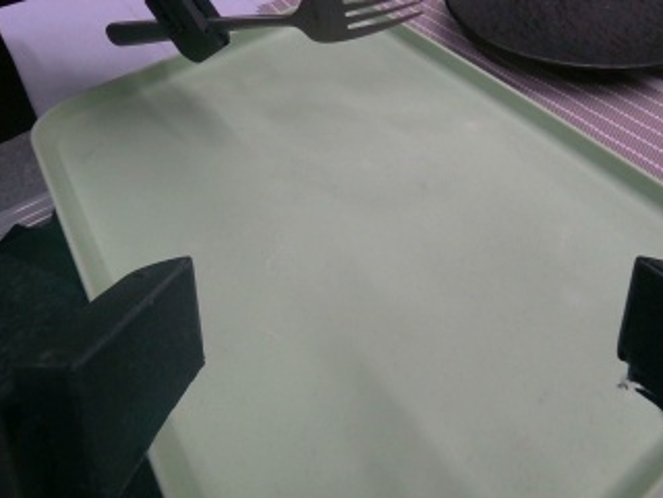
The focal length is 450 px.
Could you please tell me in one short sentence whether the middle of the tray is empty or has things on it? The middle of the tray is empty.
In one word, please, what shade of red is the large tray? Green
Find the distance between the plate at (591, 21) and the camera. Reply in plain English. Somewhere near 32.2 centimetres.
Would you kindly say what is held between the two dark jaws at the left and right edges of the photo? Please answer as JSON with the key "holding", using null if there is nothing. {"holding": null}
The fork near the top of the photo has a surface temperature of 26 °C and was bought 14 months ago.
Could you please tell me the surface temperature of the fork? 26 °C
